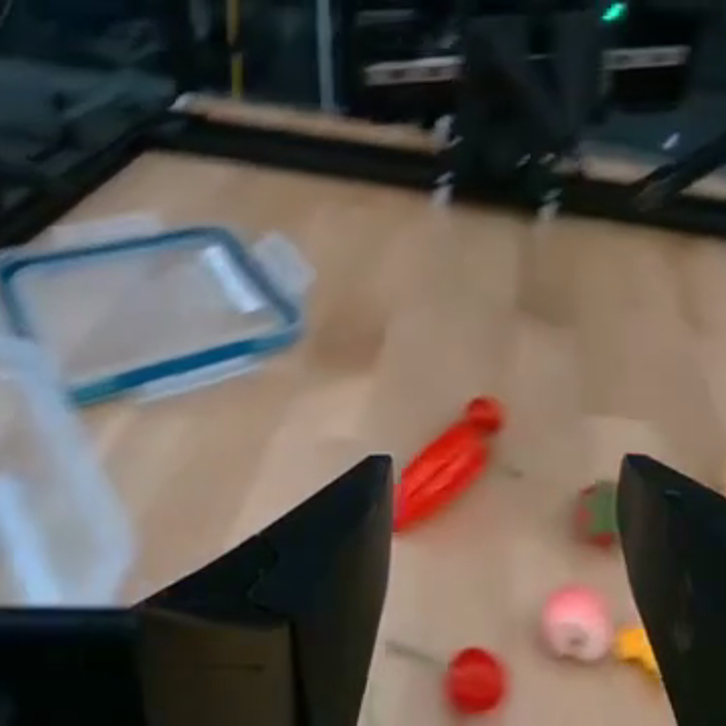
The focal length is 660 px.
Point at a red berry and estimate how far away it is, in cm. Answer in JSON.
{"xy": [476, 674], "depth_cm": 26.2}
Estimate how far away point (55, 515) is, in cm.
31.5
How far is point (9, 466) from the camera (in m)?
0.33
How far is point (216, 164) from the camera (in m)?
0.66
